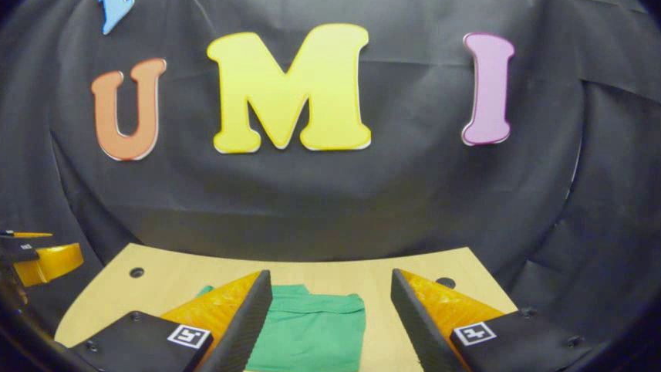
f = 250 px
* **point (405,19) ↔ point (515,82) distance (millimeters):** 338
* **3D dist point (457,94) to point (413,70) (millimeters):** 120
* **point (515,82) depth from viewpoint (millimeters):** 450
